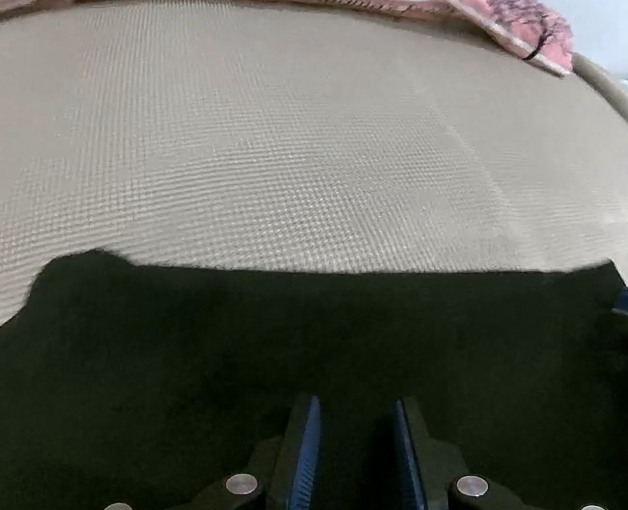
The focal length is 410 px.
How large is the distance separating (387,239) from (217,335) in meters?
0.10

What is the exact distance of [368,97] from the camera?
0.26m

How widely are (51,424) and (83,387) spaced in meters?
0.02

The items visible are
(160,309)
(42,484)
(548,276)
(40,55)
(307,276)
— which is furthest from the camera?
(40,55)

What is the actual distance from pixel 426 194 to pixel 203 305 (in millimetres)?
139

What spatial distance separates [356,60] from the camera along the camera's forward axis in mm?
288

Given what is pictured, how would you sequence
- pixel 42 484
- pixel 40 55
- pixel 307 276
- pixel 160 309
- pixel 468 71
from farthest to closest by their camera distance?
pixel 468 71 > pixel 40 55 > pixel 307 276 > pixel 160 309 > pixel 42 484

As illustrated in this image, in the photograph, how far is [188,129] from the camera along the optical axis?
0.663 feet

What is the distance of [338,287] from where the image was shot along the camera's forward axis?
0.15 metres

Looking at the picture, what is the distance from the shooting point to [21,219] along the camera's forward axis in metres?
0.15

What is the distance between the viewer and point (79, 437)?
0.10 meters

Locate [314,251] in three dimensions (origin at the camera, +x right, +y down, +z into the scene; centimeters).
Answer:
(0.0, -0.1, 17.7)

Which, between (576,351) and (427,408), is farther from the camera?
(576,351)

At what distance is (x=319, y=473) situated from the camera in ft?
0.38

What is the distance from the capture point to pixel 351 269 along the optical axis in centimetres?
17.7

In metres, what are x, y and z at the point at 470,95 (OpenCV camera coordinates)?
(0.126, -0.136, 0.308)

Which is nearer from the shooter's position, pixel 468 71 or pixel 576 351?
pixel 576 351

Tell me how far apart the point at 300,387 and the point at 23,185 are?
0.521ft

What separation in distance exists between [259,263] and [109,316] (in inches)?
2.63

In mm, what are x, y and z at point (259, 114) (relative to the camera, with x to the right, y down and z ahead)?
(-31, -79, 222)

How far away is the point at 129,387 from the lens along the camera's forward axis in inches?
4.37

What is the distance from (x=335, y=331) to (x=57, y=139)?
171 mm

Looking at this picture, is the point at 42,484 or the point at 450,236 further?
the point at 450,236
